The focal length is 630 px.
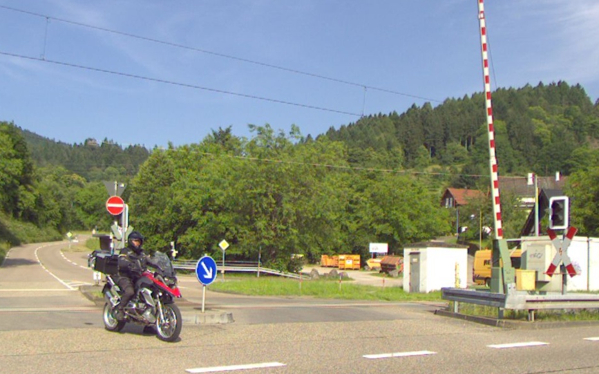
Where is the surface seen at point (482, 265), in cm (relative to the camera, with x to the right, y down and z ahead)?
(1256, 535, 4574)

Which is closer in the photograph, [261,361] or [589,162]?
[261,361]

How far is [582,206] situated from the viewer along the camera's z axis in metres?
58.3

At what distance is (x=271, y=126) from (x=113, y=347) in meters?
42.8

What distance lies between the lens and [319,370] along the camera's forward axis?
25.8ft

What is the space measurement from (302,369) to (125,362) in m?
2.28

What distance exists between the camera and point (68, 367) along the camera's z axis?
7268 mm

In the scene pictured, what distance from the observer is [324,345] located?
9.87m

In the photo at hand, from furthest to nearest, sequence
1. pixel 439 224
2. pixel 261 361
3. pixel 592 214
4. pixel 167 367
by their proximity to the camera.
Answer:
pixel 439 224
pixel 592 214
pixel 261 361
pixel 167 367

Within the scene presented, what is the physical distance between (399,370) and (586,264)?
33.4 m

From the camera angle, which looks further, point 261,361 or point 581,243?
point 581,243

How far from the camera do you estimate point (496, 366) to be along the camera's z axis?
8.77 meters

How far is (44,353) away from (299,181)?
45.5 metres

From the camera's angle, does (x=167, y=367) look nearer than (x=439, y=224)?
Yes

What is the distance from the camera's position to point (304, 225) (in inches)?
2289

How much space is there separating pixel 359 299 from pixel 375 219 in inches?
2261

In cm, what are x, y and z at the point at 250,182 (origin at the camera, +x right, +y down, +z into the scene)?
(-394, -31, 4985)

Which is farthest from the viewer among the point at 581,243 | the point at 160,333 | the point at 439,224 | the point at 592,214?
the point at 439,224

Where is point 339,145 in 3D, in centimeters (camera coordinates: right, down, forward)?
(317, -321, 5391)

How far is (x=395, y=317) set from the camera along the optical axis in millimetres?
14857

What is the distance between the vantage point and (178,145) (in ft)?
260

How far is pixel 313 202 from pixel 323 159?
580 cm

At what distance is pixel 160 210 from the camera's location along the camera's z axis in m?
63.2
